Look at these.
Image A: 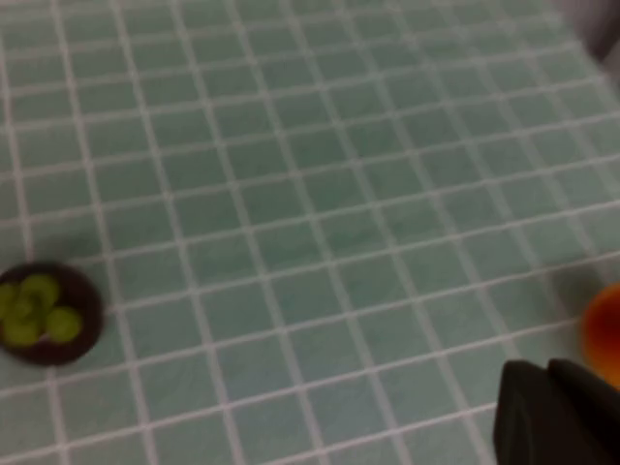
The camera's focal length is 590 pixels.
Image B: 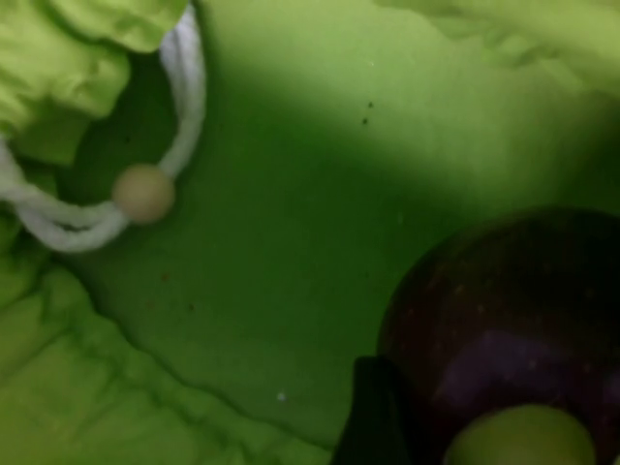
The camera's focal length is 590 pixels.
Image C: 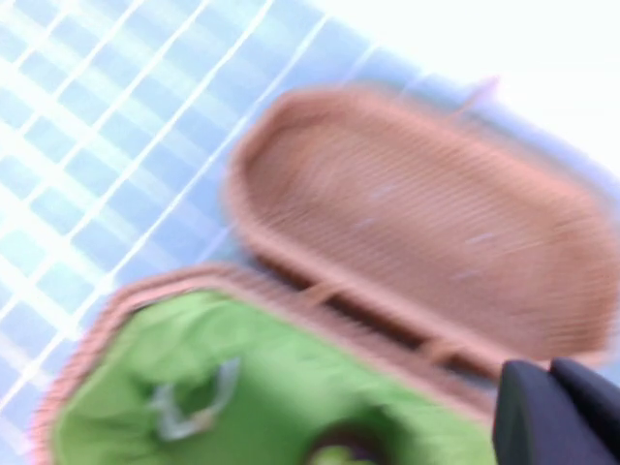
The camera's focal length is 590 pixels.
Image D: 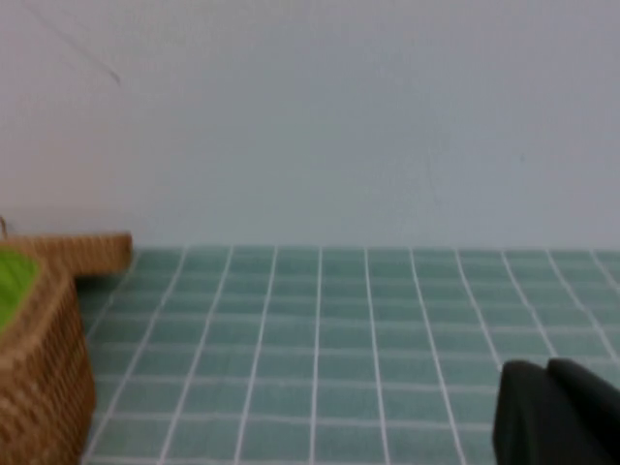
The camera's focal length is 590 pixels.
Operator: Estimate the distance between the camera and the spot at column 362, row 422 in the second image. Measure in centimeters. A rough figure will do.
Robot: 9 centimetres
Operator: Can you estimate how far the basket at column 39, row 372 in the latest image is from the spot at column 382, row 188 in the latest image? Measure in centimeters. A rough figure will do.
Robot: 38 centimetres
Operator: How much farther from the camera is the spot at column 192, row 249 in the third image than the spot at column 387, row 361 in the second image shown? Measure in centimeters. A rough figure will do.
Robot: 37 centimetres
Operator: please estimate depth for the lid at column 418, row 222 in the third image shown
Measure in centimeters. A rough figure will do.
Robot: 47 centimetres
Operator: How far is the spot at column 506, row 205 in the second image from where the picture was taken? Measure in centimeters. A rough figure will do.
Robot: 17 centimetres
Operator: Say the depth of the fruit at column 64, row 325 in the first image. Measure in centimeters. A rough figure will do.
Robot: 32 centimetres
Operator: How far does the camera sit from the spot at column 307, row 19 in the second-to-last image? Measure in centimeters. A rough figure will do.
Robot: 52 centimetres
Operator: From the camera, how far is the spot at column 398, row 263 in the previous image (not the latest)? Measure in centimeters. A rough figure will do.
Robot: 47 centimetres
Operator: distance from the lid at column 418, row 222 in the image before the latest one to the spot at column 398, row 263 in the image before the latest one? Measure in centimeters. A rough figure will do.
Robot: 4 centimetres
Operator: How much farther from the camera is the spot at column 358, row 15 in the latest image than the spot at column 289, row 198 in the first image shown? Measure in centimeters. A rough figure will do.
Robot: 8 centimetres
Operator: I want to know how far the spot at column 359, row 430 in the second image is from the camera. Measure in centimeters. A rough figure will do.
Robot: 9 centimetres
